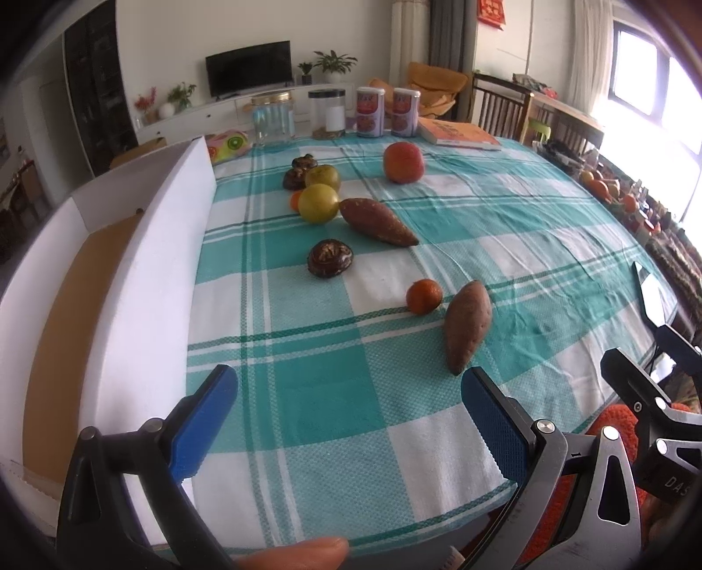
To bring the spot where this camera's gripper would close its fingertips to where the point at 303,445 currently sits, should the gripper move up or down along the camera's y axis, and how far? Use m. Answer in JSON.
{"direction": "down", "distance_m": 0.073}

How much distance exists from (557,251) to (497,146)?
40.4cm

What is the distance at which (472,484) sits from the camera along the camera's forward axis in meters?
0.139

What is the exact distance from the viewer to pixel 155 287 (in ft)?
0.567

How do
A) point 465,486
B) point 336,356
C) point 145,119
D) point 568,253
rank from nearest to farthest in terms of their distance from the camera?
point 465,486, point 336,356, point 568,253, point 145,119

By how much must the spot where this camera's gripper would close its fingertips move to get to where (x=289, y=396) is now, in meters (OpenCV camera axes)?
(-0.043, 0.045, 0.059)

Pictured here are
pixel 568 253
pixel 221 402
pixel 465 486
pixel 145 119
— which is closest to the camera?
pixel 221 402

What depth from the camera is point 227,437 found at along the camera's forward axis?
164 millimetres

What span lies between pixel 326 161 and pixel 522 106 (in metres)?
1.974

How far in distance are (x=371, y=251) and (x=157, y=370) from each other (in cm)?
23.5

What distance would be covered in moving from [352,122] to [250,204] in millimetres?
363

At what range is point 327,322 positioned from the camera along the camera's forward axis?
234 mm

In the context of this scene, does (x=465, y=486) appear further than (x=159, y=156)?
No

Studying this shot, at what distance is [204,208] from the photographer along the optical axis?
1.082 ft

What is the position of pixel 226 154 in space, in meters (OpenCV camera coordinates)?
(-0.255, -0.285, 0.475)

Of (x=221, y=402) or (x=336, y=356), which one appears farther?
(x=336, y=356)

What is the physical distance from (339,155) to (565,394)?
51.4cm

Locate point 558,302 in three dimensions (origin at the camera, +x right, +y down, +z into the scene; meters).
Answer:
(0.241, 0.013, 0.241)

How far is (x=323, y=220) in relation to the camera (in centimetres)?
30.8

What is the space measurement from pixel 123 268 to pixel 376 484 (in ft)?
0.737

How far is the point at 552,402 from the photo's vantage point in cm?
17.2

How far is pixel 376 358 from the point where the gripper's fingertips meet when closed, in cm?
8.4

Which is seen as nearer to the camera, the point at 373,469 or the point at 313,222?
the point at 373,469

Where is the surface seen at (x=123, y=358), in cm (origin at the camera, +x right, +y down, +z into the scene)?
(-13.1, 4.0, 11.4)

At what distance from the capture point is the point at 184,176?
25.3 cm

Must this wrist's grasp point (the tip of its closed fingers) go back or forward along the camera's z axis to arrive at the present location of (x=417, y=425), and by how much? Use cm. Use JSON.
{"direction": "forward", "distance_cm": 4.2}

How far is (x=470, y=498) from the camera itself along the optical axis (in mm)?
133
